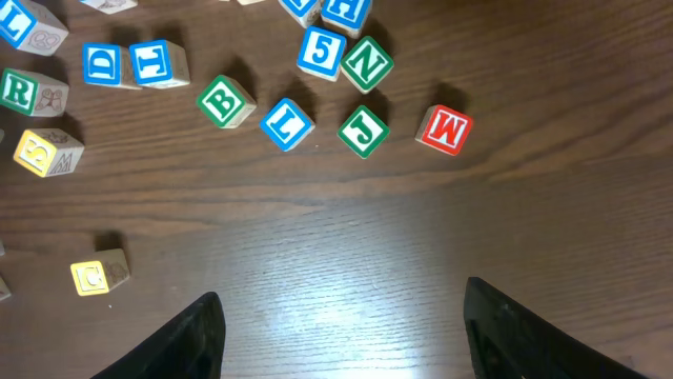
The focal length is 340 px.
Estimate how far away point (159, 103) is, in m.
0.297
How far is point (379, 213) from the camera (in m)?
0.300
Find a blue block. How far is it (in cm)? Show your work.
Location: (286, 124)
Edge pixels: (272, 140), (301, 110)
Apparent span = sqrt((301 - 272)^2 + (140 - 110)^2) = 42 px
True span: about 3.2 cm
Distance = focal length * true span / apparent span = 340 * 3.2 / 42 = 25.9 cm
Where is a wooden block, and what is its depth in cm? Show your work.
Location: (47, 153)
Edge pixels: (38, 173), (59, 130)
Apparent span = sqrt((59 - 38)^2 + (173 - 130)^2) = 48 px
True span: about 4.1 cm
Distance = focal length * true span / apparent span = 340 * 4.1 / 48 = 29.0 cm
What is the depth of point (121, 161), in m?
0.308
